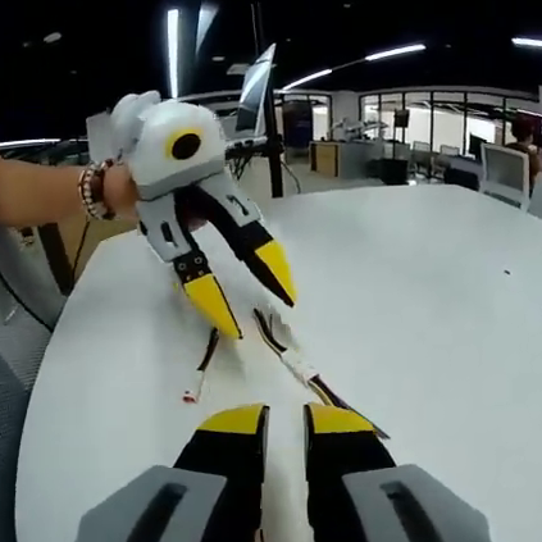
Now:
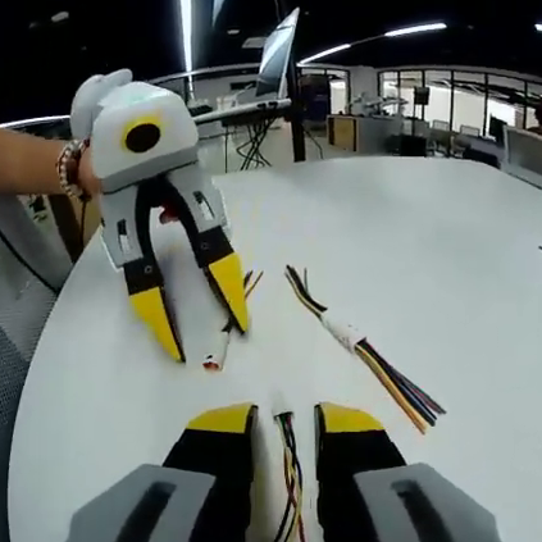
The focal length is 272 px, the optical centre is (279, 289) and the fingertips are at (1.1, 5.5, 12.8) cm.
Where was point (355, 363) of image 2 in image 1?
[309, 395]
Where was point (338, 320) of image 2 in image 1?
[296, 359]
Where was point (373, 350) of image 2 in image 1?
[324, 385]
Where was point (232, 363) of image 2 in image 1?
[207, 396]
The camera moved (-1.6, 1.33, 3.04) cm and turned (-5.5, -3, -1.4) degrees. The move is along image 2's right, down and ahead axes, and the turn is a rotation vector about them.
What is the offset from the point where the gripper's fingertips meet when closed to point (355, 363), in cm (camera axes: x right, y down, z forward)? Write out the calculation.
Match in image 1: (309, 395)
Lens distortion: small
Corrected for the turn = (309, 395) rotated by (5.5, 3, 1.4) degrees = (320, 367)
Parallax in x = 320 − 355 = -35 px
Pixels from centre = 320 − 279 = 41 px
Depth = (focal length × move right − pixels from centre × move ahead) / parallax = (272 × (-1.6) − 41 × 3.04) / (-35) = (-435.2 − 124.64) / (-35) = -559.84 / (-35) = 16.0 cm
Right of the camera ≈ 4.7 cm
Down from the camera ≈ 4.6 cm
From the fingertips = (right, down, depth) − fingertips = (4.7, 4.6, 16.0) − (1.1, 5.5, 12.8) = (3.6, -0.9, 3.2) cm
Between the fingers? no
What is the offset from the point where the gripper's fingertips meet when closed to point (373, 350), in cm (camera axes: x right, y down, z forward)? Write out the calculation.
Match in image 1: (324, 385)
Lens distortion: small
Corrected for the turn = (324, 385) rotated by (5.5, 3, 1.4) degrees = (335, 358)
Parallax in x = 335 − 373 = -38 px
Pixels from centre = 335 − 279 = 56 px
Depth = (focal length × move right − pixels from centre × move ahead) / parallax = (272 × (-1.6) − 56 × 3.04) / (-38) = (-435.2 − 170.24) / (-38) = -605.44 / (-38) = 15.9 cm
Right of the camera ≈ 5.8 cm
Down from the camera ≈ 3.8 cm
From the fingertips = (right, down, depth) − fingertips = (5.8, 3.8, 15.9) − (1.1, 5.5, 12.8) = (4.7, -1.7, 3.1) cm
Between the fingers? no
